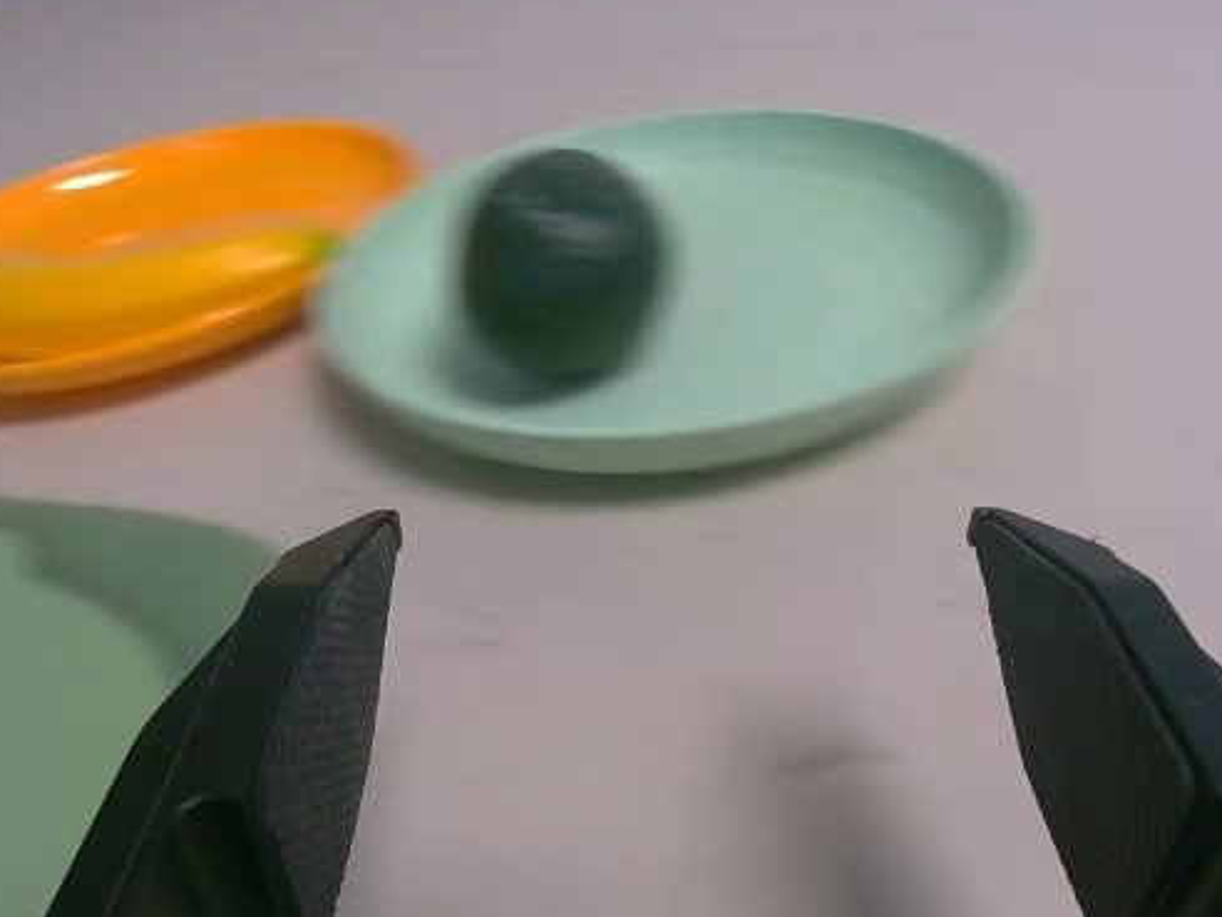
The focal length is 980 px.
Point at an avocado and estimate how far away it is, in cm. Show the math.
Pixel: (560, 237)
Endpoints: (562, 150), (562, 376)
Size in the image = 376 − 150 = 226 px
Physical size ≈ 5.2 cm
Depth = focal length × physical size ÷ size in the image = 980 × 5.2 ÷ 226 = 22.5 cm
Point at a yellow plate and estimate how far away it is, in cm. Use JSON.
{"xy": [252, 175], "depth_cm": 37.7}
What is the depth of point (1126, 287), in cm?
25.7
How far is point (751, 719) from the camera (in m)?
0.17
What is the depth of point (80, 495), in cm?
23.3
